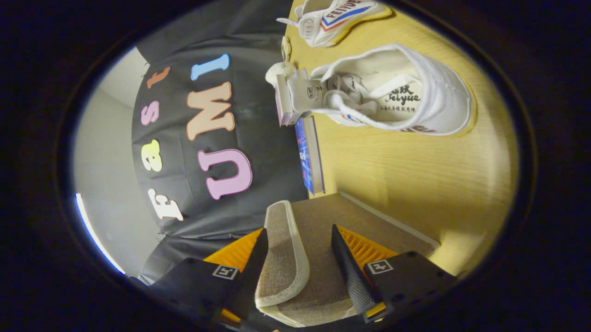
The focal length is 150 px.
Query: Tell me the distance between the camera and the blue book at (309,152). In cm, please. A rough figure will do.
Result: 45
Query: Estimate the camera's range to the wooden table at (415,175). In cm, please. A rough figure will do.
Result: 13
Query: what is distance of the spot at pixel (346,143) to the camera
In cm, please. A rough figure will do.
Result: 29
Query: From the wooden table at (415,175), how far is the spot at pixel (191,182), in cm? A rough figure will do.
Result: 107
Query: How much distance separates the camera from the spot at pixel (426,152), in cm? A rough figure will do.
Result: 11
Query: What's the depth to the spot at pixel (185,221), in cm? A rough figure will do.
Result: 85
